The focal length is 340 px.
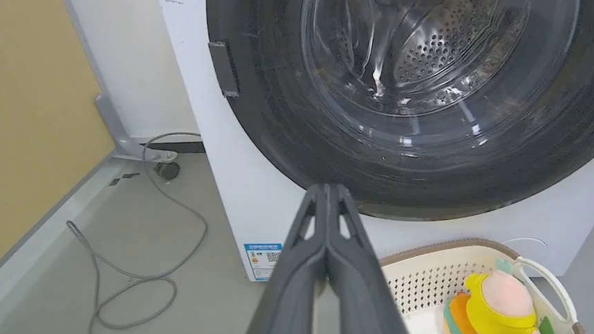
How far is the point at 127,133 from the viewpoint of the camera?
1.167 metres

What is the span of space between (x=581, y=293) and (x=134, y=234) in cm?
101.3

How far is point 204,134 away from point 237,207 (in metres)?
0.137

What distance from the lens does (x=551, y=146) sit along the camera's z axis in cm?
38.5

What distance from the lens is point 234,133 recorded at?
0.476m

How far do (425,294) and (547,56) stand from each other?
0.427 meters

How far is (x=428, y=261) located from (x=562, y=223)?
0.228 meters

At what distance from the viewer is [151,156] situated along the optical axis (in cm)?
114.4

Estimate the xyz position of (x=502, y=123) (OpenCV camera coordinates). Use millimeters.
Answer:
(267, -57, 414)

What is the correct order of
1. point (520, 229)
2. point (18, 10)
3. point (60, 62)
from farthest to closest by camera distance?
1. point (60, 62)
2. point (18, 10)
3. point (520, 229)

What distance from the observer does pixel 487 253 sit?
1.733 feet

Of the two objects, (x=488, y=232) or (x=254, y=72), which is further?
(x=488, y=232)

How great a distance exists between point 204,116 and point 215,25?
0.435 ft

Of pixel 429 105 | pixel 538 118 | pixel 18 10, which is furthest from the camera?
pixel 18 10

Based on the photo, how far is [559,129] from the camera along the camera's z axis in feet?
1.228

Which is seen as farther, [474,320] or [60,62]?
[60,62]

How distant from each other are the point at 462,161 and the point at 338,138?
0.168m

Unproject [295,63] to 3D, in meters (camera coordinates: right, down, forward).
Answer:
(-0.002, -0.125, 0.415)

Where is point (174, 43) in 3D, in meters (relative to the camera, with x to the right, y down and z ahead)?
(-0.141, -0.144, 0.413)

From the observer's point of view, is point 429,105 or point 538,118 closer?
point 538,118

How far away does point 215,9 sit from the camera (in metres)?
0.361

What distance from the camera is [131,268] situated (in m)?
0.812

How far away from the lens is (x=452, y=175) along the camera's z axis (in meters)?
0.438
